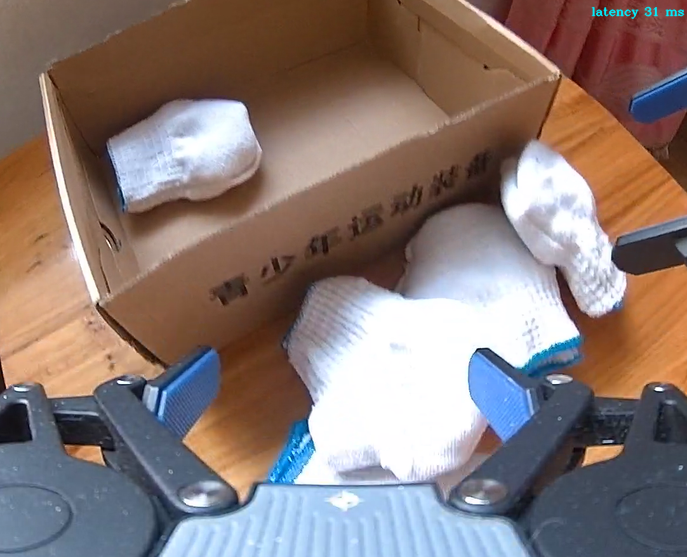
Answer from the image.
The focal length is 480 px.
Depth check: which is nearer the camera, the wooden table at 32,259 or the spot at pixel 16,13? The wooden table at 32,259
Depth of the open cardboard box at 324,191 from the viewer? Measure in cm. 22.2 centimetres
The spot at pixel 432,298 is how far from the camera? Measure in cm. 25.6 centimetres
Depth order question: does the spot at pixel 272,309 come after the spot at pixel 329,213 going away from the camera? Yes
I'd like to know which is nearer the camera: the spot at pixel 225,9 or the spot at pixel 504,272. The spot at pixel 504,272
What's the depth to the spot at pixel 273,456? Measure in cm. 26.4 centimetres
